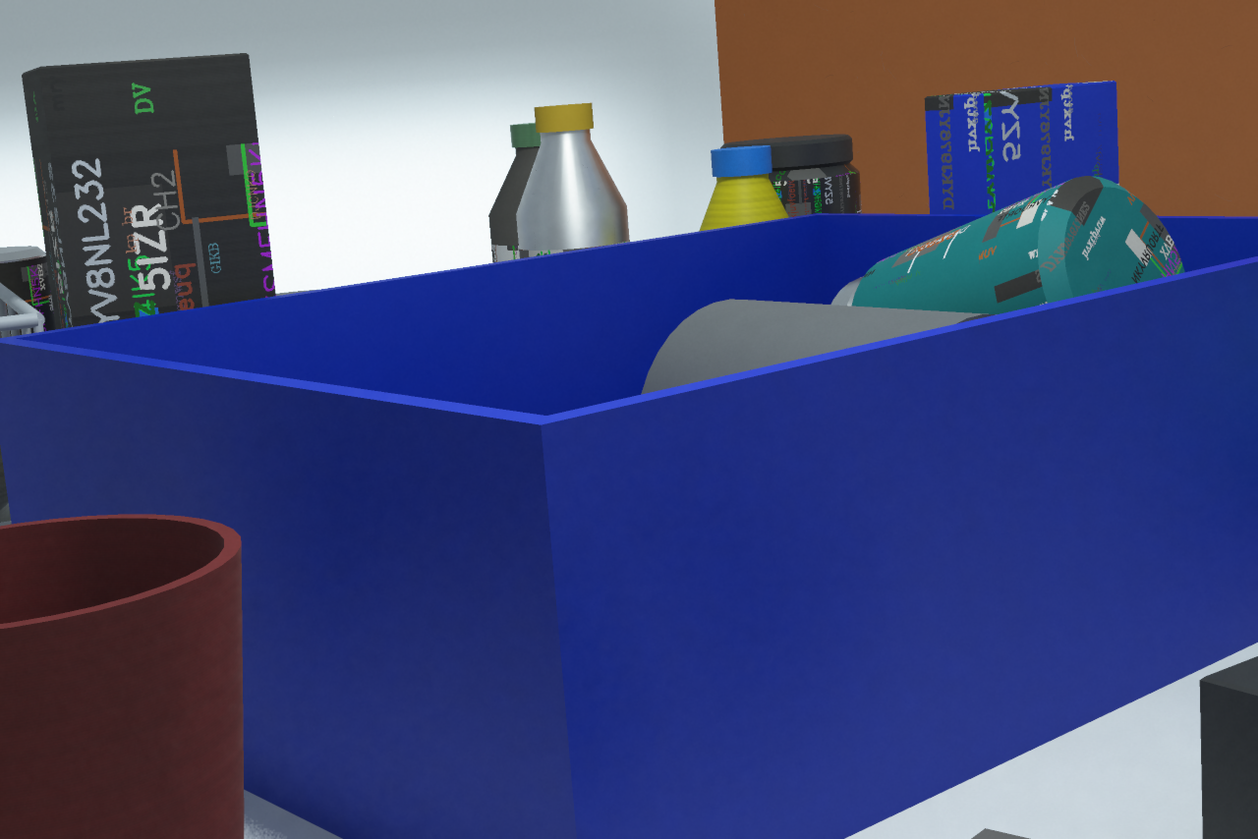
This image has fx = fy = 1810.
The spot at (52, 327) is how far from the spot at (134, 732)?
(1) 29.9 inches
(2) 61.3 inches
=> 1
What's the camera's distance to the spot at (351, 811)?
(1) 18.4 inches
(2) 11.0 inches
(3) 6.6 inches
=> 1
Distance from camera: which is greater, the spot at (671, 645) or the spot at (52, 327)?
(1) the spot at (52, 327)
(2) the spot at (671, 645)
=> 1
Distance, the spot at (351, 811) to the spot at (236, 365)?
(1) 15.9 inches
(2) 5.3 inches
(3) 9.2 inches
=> 3
